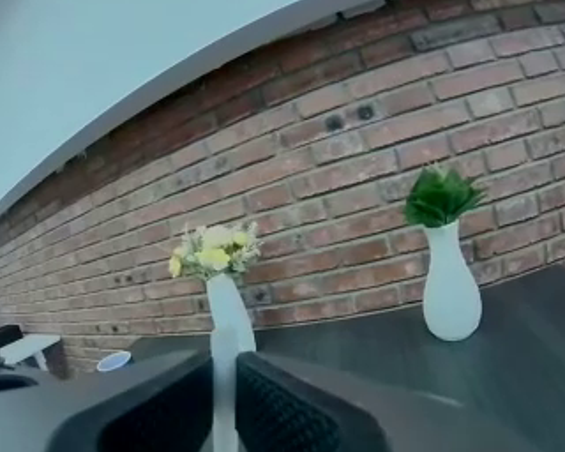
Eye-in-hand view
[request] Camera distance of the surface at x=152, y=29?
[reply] 49.7 cm
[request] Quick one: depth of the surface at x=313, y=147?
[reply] 60.6 cm
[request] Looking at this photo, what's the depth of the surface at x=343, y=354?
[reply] 50.6 cm
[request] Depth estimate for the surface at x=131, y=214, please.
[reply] 74.5 cm
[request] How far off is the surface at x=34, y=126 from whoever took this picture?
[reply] 62.5 cm
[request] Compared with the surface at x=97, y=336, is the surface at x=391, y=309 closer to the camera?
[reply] yep
